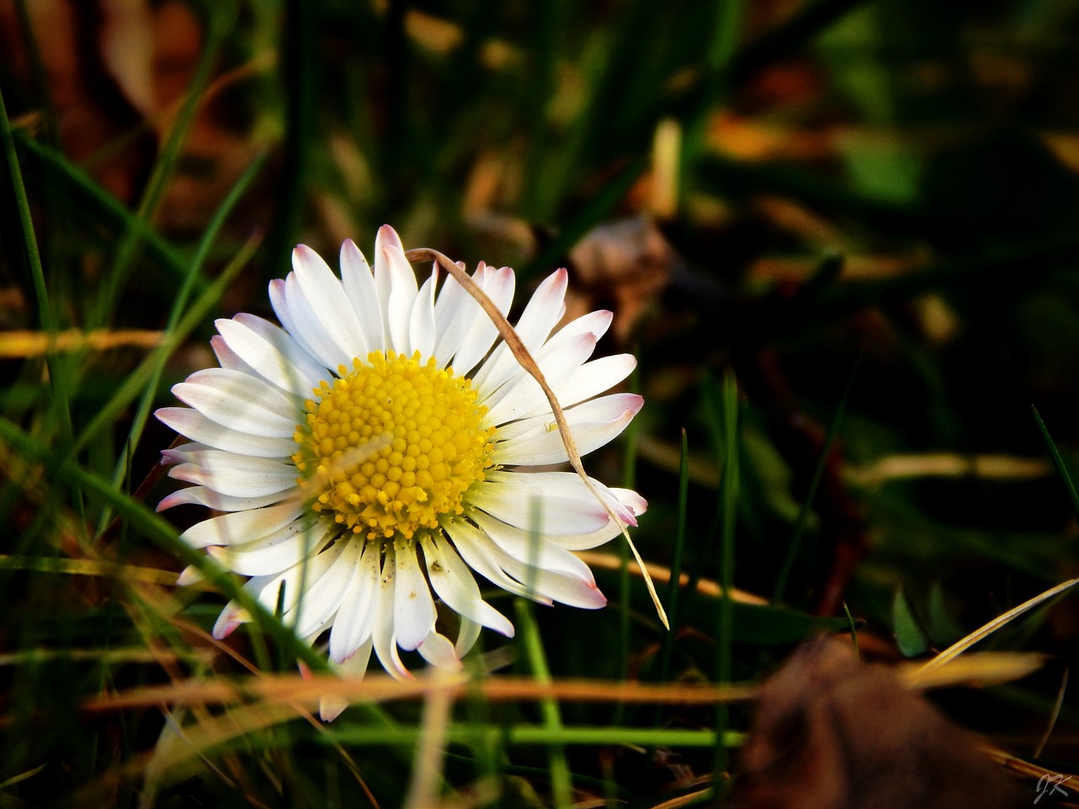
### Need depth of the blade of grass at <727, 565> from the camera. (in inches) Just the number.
1.8

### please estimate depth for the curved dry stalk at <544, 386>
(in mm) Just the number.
48

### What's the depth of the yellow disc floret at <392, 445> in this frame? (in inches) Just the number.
1.9

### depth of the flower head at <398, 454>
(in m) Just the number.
0.048

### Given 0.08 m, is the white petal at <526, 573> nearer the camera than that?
yes

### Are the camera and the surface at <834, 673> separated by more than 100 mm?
no

